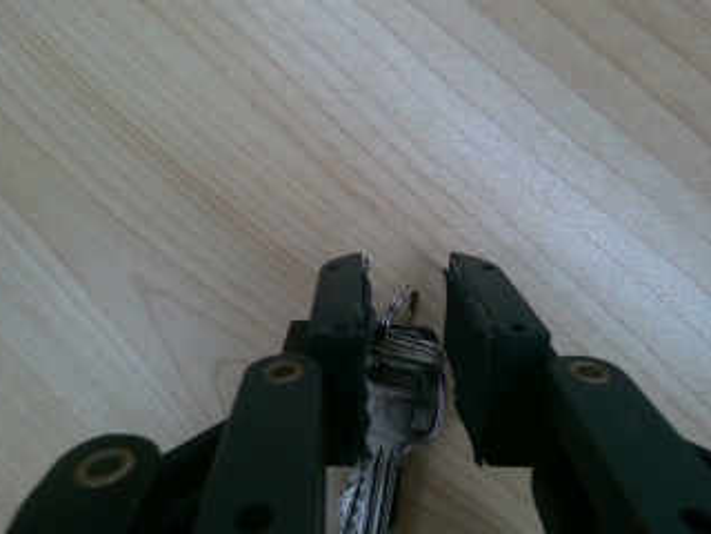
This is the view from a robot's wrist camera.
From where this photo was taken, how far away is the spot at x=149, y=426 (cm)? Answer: ~13.1 centimetres
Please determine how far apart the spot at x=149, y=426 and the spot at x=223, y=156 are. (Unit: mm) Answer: ~75 millimetres
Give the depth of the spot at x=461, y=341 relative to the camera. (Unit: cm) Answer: ~8.5 centimetres
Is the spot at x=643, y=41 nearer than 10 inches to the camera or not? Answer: Yes
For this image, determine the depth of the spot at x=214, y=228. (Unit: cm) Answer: ~12.8 centimetres
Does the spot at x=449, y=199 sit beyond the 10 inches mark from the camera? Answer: No
